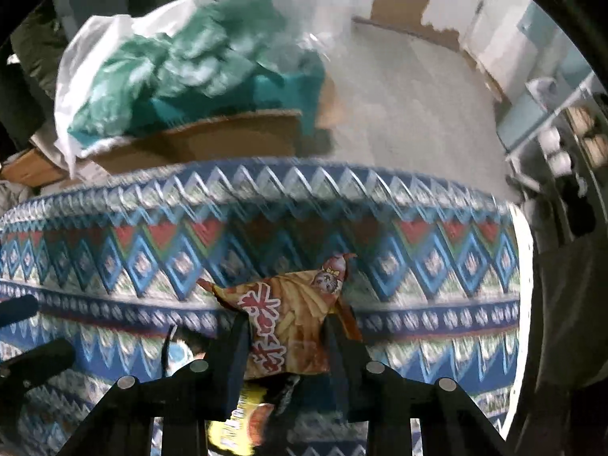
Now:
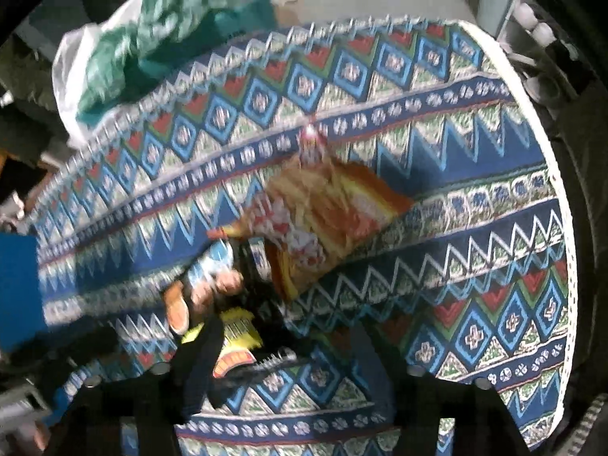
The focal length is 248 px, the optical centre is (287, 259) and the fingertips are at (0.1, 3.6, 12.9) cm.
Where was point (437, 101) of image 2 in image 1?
[453, 322]
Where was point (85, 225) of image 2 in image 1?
[54, 289]
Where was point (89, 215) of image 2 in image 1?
[60, 283]
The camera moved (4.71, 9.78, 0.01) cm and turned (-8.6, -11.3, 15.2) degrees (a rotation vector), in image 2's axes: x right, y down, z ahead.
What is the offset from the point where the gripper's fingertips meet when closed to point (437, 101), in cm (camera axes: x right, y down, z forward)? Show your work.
Same point in image 1: (453, 322)
Lens distortion: too large to triangulate
Depth by eye ~ 12.2 cm
Right of the camera ~ 10.4 cm
Down from the camera ~ -10.9 cm
Offset = (right, down, depth) - fingertips = (10.4, -10.9, 12.2) - (0.1, 3.6, 12.9) = (10.3, -14.5, -0.7) cm
Is that point where the fingertips would close? no
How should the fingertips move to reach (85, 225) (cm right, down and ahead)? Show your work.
Same point in image 1: (54, 289)
Lens distortion: too large to triangulate
Depth by eye ~ 21.2 cm
Right of the camera ~ -23.1 cm
Down from the camera ~ -3.9 cm
Offset = (right, down, depth) - fingertips = (-23.1, -3.9, 21.2) - (0.1, 3.6, 12.9) = (-23.2, -7.5, 8.3) cm
Is that point where the fingertips would close? no
